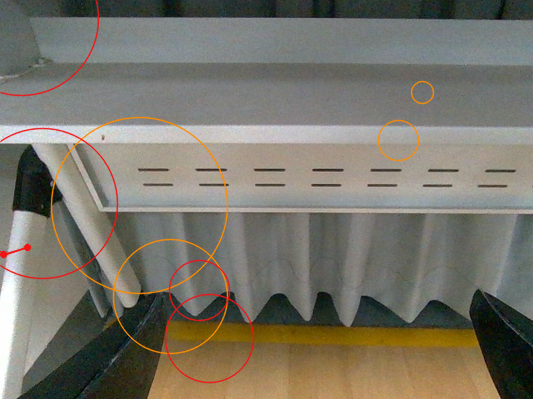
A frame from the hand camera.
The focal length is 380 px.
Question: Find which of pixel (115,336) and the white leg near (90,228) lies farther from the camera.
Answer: The white leg near (90,228).

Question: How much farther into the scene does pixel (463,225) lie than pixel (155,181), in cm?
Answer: Approx. 11.1 centimeters.

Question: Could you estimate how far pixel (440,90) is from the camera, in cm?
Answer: Approx. 44.7 centimeters.

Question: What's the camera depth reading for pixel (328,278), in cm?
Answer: Approx. 75.9 centimeters.

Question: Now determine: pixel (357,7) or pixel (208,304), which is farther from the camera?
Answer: Pixel (208,304).

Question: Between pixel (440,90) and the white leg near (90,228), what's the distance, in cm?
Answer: Approx. 51.0 centimeters.

